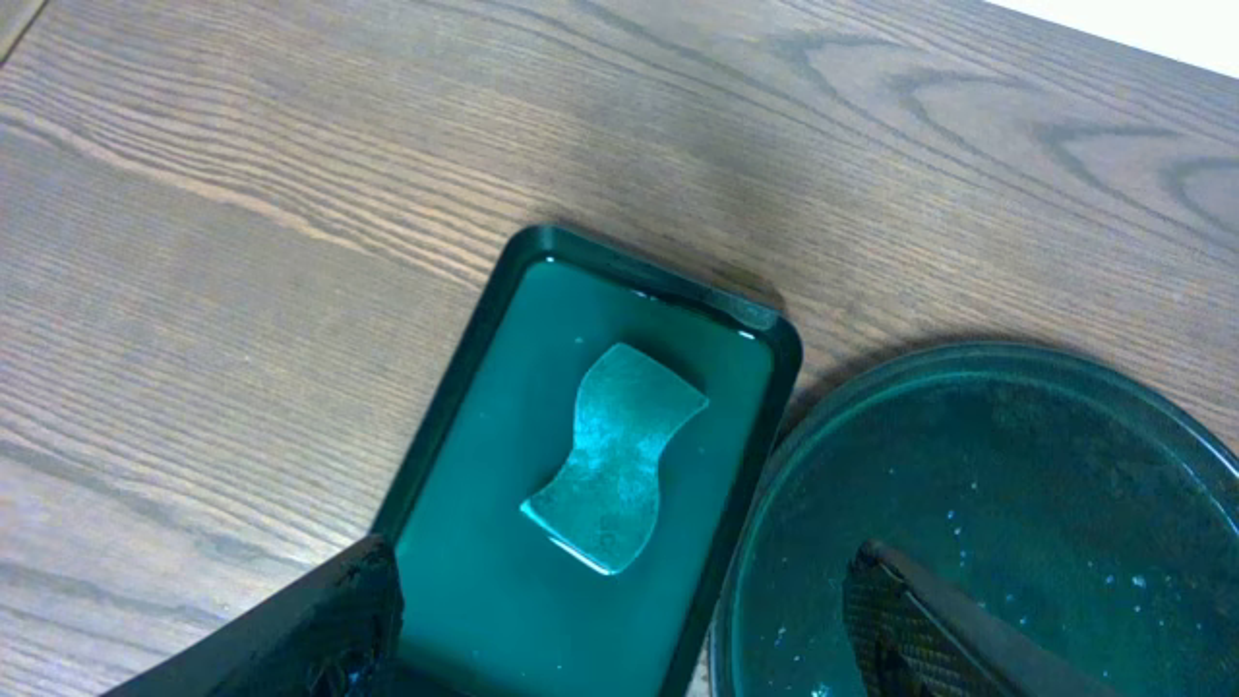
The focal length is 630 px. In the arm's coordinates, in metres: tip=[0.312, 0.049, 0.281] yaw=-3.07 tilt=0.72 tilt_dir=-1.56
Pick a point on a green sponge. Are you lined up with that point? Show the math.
Green sponge: at (595, 506)
Going straight down, the gripper lands at: (594, 533)
Gap right in the picture ≈ 0.000 m
Gap up in the picture ≈ 0.015 m
Picture right, in the arm's axes = (cos(yaw), sin(yaw)) = (cos(-3.07), sin(-3.07)) = (-0.997, -0.072)
Picture up, in the arm's axes = (-sin(yaw), cos(yaw)) = (0.072, -0.997)
Move = gap right × picture right + gap up × picture up = 0.000 × (-0.997, -0.072) + 0.015 × (0.072, -0.997) = (0.001, -0.015) m
Goal = tip + move = (0.312, 0.049) + (0.001, -0.015) = (0.313, 0.034) m
Distance to move = √(0.001² + (-0.015)²) = 0.015 m
Lined up (within 0.02 m)? 0.015 < 0.02, so yes
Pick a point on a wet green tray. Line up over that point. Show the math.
Wet green tray: at (527, 626)
Going straight down, the gripper lands at: (594, 533)
Gap right in the picture ≈ -0.037 m
Gap up in the picture ≈ -0.052 m
Picture right, in the arm's axes = (cos(yaw), sin(yaw)) = (cos(-3.07), sin(-3.07)) = (-0.997, -0.072)
Picture up, in the arm's axes = (-sin(yaw), cos(yaw)) = (0.072, -0.997)
Move = gap right × picture right + gap up × picture up = -0.037 × (-0.997, -0.072) + (-0.052) × (0.072, -0.997) = (0.033, 0.055) m
Goal = tip + move = (0.312, 0.049) + (0.033, 0.055) = (0.345, 0.104) m
Distance to move = √(0.033² + 0.055²) = 0.064 m
Lined up already (within 0.02 m)? 0.064 ≥ 0.02, so no
